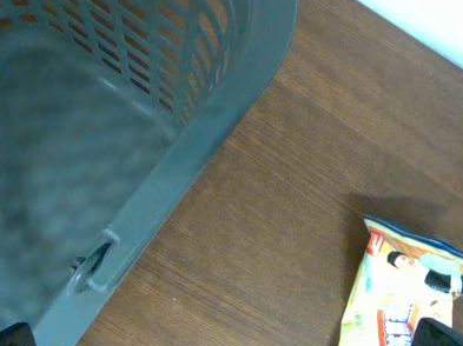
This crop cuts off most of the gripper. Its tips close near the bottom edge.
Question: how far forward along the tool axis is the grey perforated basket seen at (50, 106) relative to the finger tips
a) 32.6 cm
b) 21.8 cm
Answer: a

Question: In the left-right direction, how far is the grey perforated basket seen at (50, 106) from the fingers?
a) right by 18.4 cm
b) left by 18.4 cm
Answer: b

